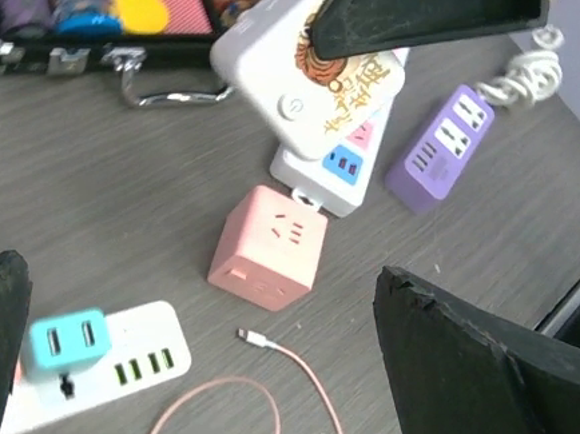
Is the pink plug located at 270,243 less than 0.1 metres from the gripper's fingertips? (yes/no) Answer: no
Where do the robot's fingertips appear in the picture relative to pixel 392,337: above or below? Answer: above
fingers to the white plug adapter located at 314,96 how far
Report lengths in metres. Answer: 0.113 metres
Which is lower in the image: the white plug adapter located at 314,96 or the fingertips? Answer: the fingertips
